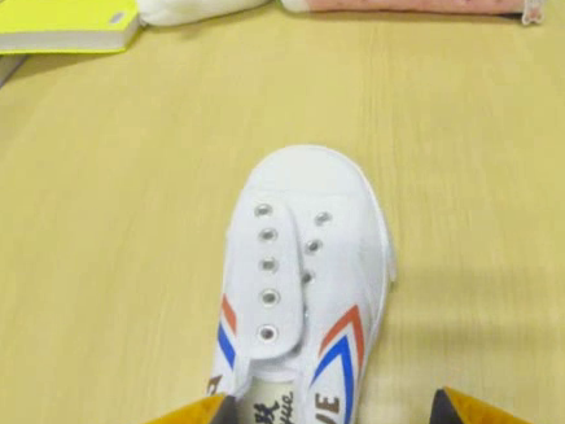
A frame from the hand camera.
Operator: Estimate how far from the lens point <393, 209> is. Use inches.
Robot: Point <393, 209> sits about 10 in away.
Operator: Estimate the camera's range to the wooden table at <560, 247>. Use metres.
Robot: Somewhere near 0.21 m.
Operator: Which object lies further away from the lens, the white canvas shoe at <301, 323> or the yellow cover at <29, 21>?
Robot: The yellow cover is farther.
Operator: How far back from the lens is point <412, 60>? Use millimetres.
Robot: That's 336 mm.
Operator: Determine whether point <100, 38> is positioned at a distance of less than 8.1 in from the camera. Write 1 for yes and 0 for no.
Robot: 0
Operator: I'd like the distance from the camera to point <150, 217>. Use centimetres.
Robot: 28 cm.
